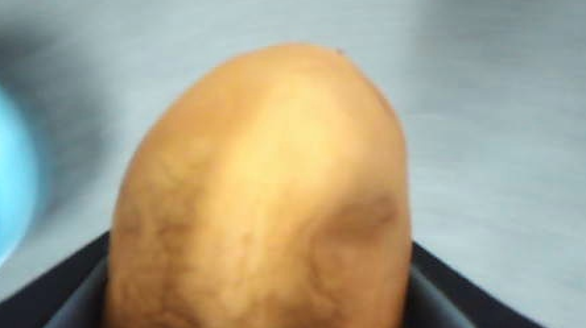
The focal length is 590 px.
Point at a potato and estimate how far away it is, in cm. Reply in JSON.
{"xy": [260, 254], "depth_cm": 8.8}
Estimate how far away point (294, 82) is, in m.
0.097
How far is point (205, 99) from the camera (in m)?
0.100
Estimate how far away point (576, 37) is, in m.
0.285
